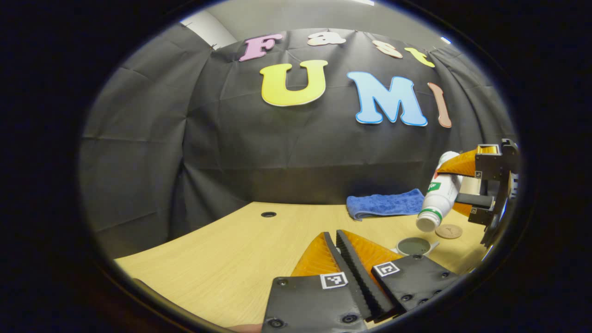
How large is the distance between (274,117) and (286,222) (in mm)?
498

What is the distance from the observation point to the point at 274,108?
2.039ft

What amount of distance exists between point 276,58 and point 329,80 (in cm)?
38.1

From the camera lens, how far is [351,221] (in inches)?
17.64

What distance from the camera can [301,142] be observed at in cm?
62.4

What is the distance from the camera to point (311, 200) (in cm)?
66.9

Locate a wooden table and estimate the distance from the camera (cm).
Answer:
[222,259], 22.6 cm

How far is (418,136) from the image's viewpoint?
1.657ft

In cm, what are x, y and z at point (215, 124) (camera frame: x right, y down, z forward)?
(-41.3, -27.1, 65.1)

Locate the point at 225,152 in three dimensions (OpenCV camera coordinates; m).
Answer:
(-0.346, -0.098, 0.667)

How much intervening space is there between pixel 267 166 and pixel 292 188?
6.33 inches

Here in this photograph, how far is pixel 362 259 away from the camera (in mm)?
78

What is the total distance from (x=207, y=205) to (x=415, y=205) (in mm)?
988

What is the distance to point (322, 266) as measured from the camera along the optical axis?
7.7 cm

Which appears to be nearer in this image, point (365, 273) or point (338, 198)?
point (365, 273)

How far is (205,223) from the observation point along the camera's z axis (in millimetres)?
705

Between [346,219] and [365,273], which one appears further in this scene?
[346,219]

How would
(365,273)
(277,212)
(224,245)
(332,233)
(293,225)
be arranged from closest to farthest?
(365,273), (224,245), (332,233), (293,225), (277,212)

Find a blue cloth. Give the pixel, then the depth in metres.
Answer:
(386, 204), 0.476 metres
